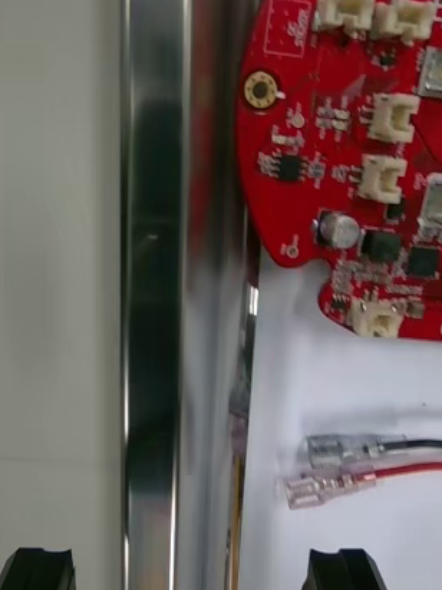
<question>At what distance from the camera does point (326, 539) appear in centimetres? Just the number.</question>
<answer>15</answer>
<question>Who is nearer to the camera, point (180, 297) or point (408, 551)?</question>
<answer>point (180, 297)</answer>
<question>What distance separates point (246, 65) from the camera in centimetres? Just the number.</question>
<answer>10</answer>
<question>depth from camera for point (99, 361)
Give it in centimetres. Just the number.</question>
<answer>14</answer>
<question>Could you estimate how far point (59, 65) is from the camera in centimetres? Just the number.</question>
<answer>12</answer>
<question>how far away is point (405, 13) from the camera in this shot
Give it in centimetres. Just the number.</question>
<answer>10</answer>
